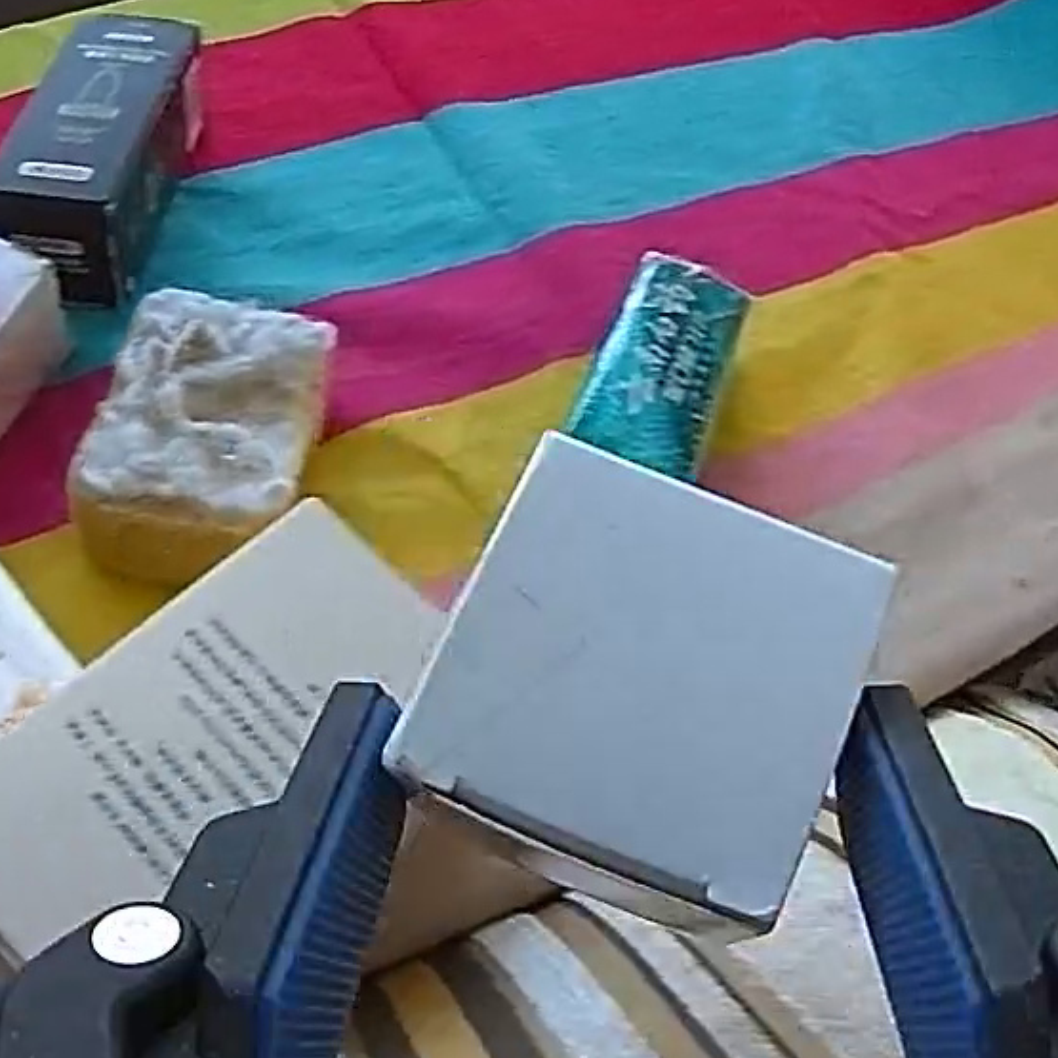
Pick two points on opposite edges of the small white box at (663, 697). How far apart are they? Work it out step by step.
Actual span ≈ 3.8 cm
Endpoints: (452, 612), (832, 766)
Span in the image = sqrt((832 - 452)^2 + (766 - 612)^2) = 410 px
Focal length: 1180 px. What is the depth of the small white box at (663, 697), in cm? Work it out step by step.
Distance from the camera = focal length * actual span / span in the image = 1180 * 3.8 / 410 = 10.9 cm
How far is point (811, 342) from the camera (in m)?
0.330
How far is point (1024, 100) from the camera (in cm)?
43.8
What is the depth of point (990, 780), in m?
0.226
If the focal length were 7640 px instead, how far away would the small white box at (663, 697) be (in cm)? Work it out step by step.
Distance from the camera = focal length * actual span / span in the image = 7640 * 3.8 / 410 = 70.8 cm
